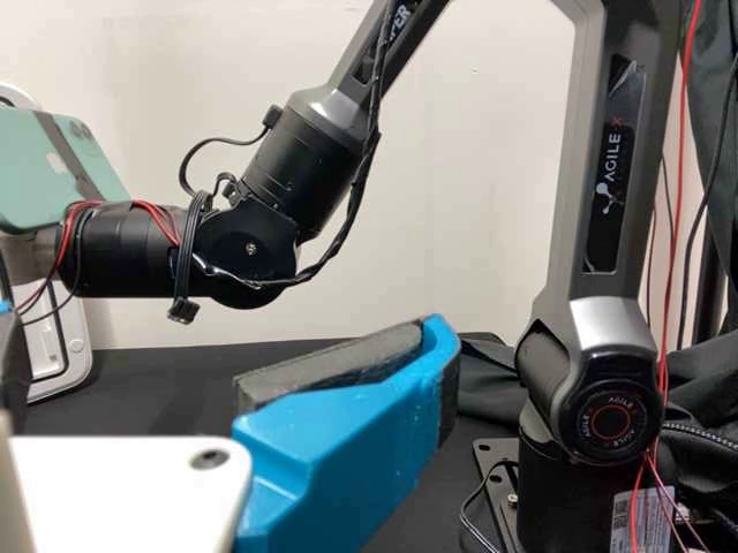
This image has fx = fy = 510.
| camera-to-pixel column 362, row 271 distance | 75.9 cm. |
| viewer distance to pixel column 627, row 377 | 29.2 cm. |
| pixel column 210, row 52 distance to camera | 68.1 cm. |
| camera depth of pixel column 129, row 345 | 77.0 cm. |
| pixel column 627, row 377 → pixel column 534, row 42 length | 55.8 cm. |
| distance from camera to pixel column 534, row 42 | 70.0 cm. |
| pixel column 374, row 307 depth from viewpoint | 77.4 cm. |
